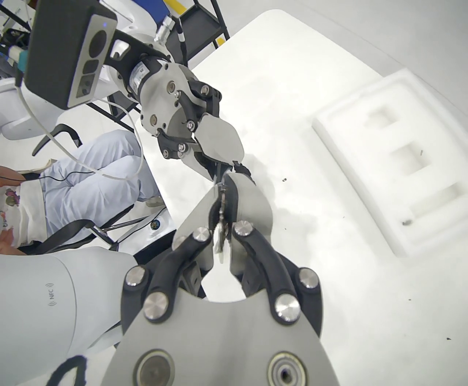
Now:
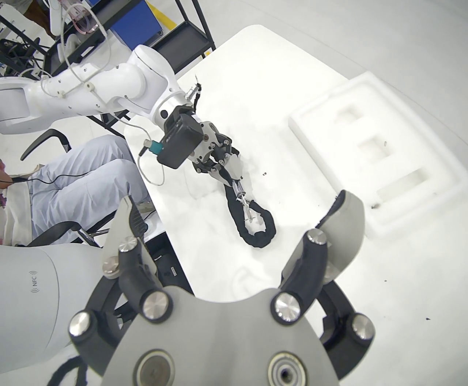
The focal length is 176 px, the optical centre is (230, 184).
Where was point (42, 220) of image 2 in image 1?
[56, 217]
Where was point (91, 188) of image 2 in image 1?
[103, 186]
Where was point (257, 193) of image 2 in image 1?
[276, 200]
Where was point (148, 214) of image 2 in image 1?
[160, 211]
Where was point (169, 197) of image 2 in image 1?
[182, 201]
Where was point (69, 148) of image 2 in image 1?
[80, 143]
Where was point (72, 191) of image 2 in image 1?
[84, 189]
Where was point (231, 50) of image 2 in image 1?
[247, 38]
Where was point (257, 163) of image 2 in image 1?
[276, 168]
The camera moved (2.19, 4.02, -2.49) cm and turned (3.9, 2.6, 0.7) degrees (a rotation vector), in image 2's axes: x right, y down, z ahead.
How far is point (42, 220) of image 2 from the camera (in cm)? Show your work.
In image 1: (56, 217)
Lens distortion: too large to triangulate
Depth by eye ≈ 61.7 cm
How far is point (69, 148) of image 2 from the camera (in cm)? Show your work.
In image 1: (80, 143)
Lens distortion: too large to triangulate
Depth by eye ≈ 85.4 cm
